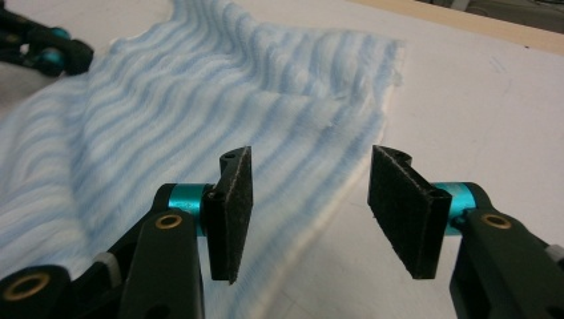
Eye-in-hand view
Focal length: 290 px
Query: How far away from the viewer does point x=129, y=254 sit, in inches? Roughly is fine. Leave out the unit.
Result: 3
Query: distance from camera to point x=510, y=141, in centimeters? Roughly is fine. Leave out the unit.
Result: 17
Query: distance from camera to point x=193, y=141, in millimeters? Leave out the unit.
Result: 192
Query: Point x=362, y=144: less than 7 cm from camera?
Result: No
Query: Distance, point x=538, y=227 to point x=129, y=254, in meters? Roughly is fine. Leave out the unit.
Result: 0.18
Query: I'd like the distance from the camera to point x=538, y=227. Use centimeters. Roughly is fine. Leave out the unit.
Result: 14
